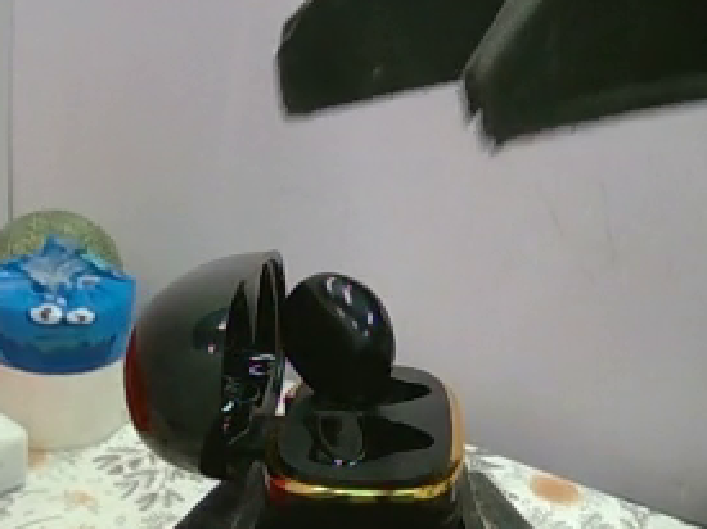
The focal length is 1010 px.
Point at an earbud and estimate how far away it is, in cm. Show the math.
Location: (338, 329)
Edges: (338, 276), (338, 401)
Size in pixels = 401 − 276 = 125 px
Actual size ≈ 1.7 cm
Distance from the camera = focal length × actual size ÷ size in pixels = 1010 × 1.7 ÷ 125 = 13.7 cm
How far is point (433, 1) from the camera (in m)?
0.203
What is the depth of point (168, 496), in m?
0.712
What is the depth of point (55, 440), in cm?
73.4
